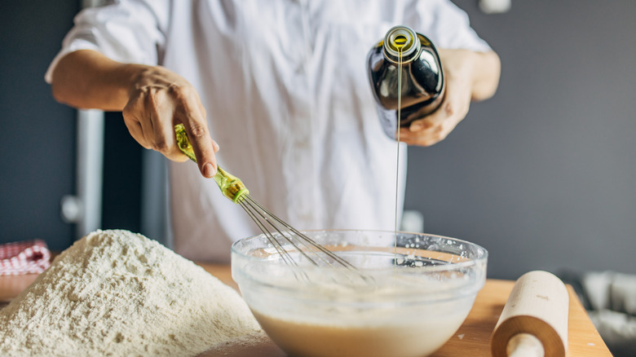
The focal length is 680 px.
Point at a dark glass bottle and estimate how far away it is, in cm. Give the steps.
Pixel: (412, 79)
Edges: (395, 138), (405, 26)
Size in pixels = √((405 − 395)² + (138 − 26)²) = 112 px
True size ≈ 13.1 cm
Distance from the camera = focal length × true size ÷ size in pixels = 680 × 13.1 ÷ 112 = 79.5 cm
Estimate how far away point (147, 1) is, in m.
1.050
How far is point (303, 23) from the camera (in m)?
1.076
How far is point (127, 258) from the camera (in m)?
0.668
